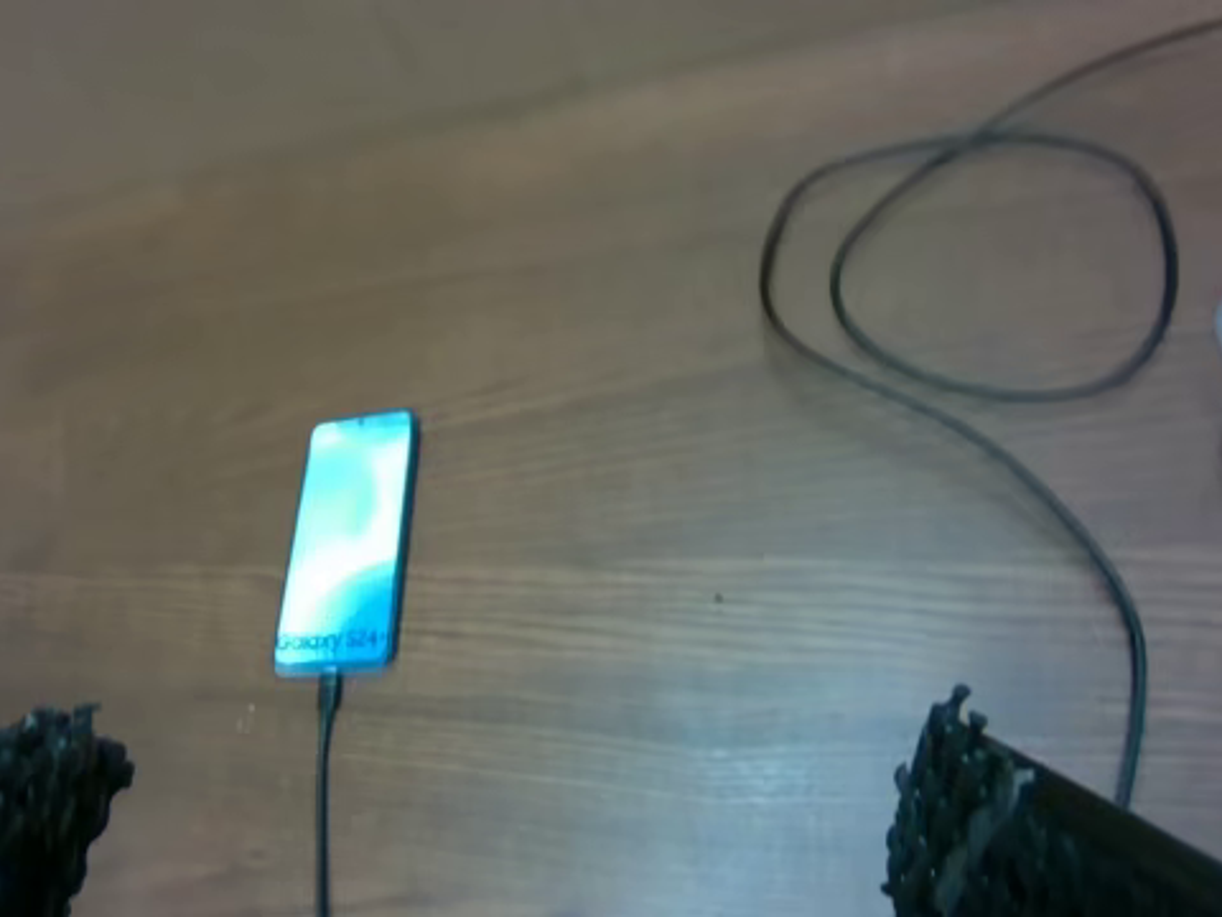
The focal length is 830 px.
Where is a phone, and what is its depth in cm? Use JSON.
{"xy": [347, 564], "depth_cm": 47.9}
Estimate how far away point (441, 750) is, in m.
0.417
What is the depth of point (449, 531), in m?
0.475
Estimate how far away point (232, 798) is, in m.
0.444
